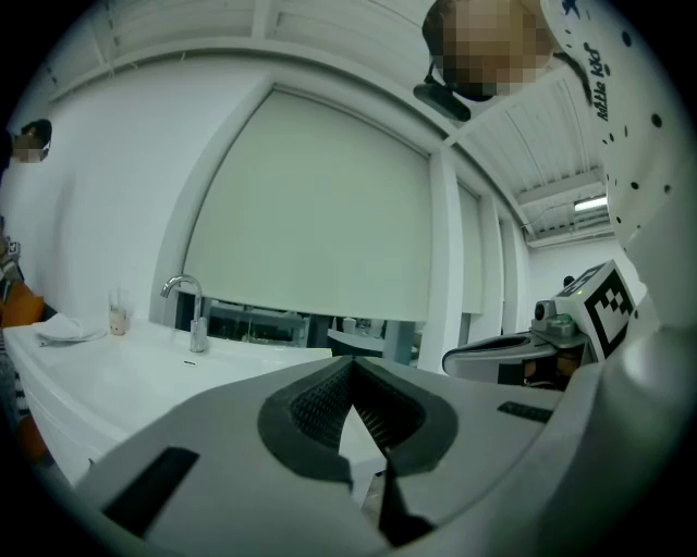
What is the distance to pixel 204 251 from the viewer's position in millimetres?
620

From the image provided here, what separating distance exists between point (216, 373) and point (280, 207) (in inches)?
30.12

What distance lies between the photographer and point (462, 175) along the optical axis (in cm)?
145.7

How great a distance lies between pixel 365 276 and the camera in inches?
36.91

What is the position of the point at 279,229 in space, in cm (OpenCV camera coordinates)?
(-34.9, -23.7, 76.9)

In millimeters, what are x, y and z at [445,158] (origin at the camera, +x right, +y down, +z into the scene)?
(907, -1110, 1214)

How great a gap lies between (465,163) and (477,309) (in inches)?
61.15

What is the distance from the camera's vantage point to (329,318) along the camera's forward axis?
88.8cm

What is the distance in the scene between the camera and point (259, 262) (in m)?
0.724

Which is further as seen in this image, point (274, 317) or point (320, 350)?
point (274, 317)

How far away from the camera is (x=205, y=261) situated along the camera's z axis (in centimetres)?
62.1

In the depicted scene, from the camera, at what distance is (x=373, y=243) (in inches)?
38.32

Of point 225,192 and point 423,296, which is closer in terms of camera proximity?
point 225,192

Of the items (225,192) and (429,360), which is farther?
(429,360)

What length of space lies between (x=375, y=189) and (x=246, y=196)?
0.776 m

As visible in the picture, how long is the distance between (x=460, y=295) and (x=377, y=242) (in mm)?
732

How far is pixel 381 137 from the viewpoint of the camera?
1.095 metres
